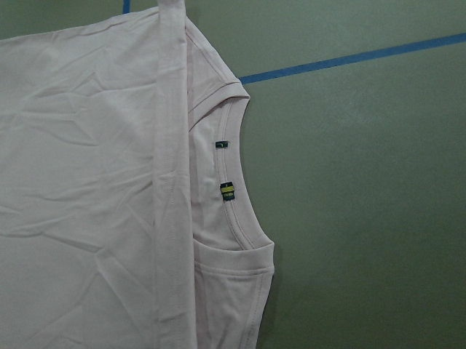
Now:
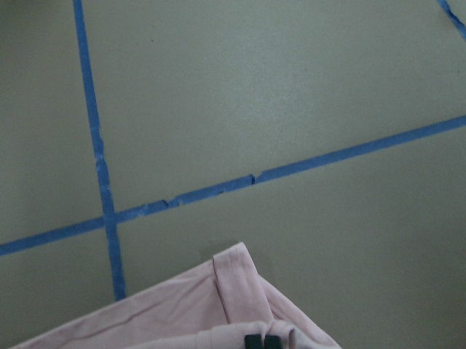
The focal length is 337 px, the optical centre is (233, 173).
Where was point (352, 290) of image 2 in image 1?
[284, 178]
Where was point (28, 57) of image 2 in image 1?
out of view
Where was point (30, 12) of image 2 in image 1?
out of view
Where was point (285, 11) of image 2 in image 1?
out of view
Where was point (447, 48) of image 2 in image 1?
out of view
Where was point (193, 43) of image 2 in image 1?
out of view
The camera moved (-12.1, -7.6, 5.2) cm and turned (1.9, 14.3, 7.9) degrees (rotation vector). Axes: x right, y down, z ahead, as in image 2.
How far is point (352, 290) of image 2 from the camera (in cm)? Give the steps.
Same point in image 1: (284, 178)
Lens distortion: small
Corrected for the turn = (284, 178) rotated by (-1.9, -14.3, -7.9) degrees = (201, 188)
Parallax in x = 201 - 352 = -151 px
Pixels from centre = 201 - 233 = -32 px
Depth = (focal length * move right - pixels from centre * move ahead) / parallax = (337 * (-12.1) - (-32) * 5.2) / (-151) = (-4077.7 - (-166.4)) / (-151) = -3911.3 / (-151) = 25.9 cm
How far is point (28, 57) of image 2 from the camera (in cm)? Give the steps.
Same point in image 1: out of view, so can't triangulate
Depth: about 36.2 cm
